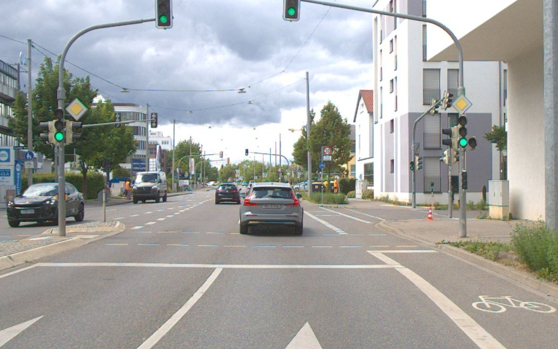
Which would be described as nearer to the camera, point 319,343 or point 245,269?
point 319,343

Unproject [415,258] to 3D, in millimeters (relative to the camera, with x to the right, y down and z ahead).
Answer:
(2849, 1676, 15422)

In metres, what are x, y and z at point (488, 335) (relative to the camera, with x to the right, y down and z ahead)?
(2.16, 1.58, 7.53)

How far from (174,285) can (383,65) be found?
4943 centimetres

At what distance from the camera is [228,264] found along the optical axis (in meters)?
14.3

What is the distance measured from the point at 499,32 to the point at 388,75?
106ft

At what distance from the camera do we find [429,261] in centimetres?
1484

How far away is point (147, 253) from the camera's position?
1637cm

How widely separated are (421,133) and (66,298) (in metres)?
42.4

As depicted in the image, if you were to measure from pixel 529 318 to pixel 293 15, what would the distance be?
1280cm

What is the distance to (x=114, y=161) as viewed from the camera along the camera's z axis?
70.8m

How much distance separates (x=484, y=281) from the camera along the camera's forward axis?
11.8 m

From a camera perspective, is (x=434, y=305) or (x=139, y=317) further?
(x=434, y=305)

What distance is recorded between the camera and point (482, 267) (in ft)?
45.1

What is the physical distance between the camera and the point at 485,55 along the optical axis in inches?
1150

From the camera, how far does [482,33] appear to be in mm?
24744

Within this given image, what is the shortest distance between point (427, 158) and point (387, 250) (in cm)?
3399

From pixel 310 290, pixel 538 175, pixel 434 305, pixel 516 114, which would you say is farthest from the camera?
pixel 516 114

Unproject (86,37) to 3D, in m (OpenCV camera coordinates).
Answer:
(-5.12, -3.47, 20.04)

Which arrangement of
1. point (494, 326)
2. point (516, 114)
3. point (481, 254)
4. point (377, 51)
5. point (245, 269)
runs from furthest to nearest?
point (377, 51) > point (516, 114) > point (481, 254) > point (245, 269) > point (494, 326)

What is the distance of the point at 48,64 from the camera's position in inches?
2171

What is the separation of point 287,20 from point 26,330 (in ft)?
44.3
